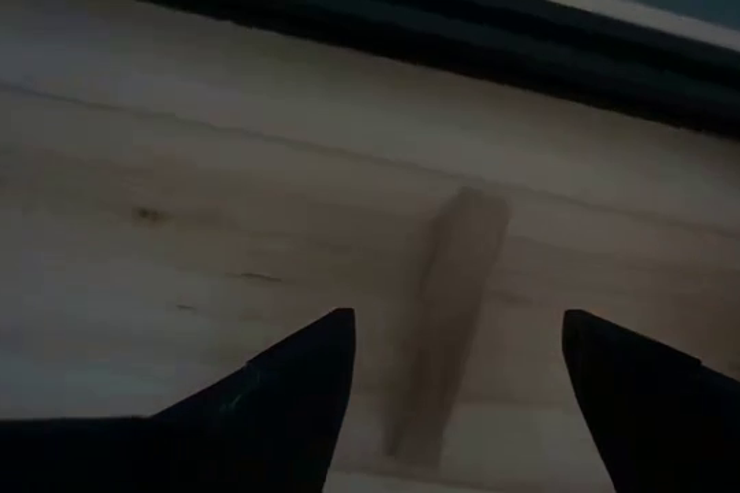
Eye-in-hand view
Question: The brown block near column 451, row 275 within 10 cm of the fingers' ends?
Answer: yes

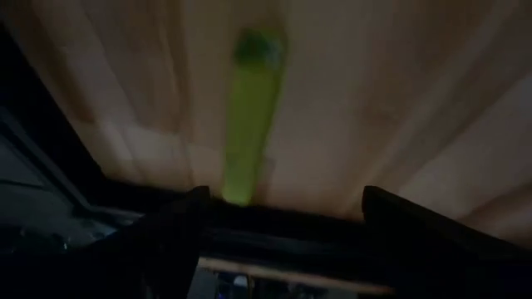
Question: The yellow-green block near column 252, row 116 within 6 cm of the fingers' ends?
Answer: yes

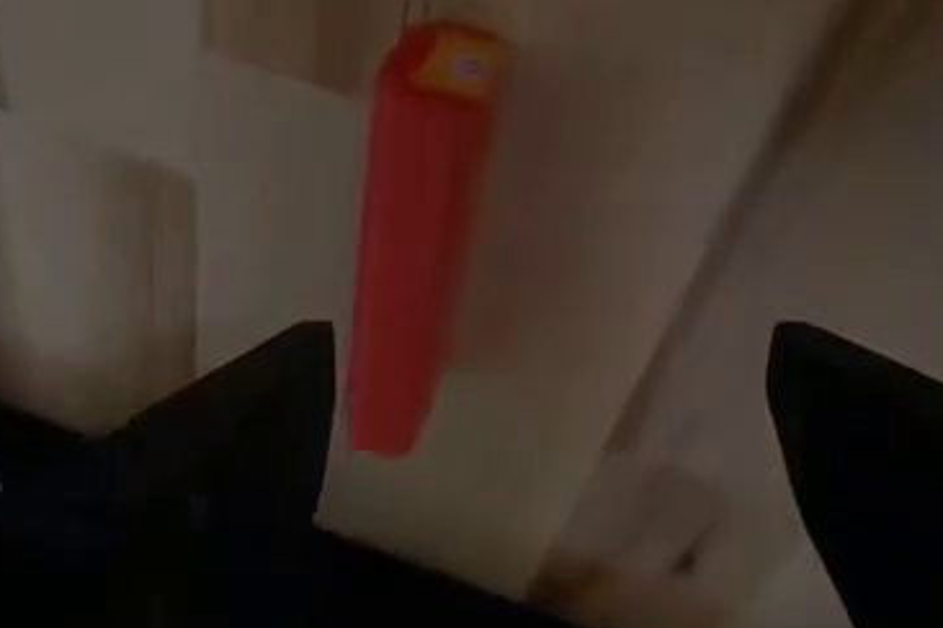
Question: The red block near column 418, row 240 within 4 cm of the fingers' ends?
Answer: yes

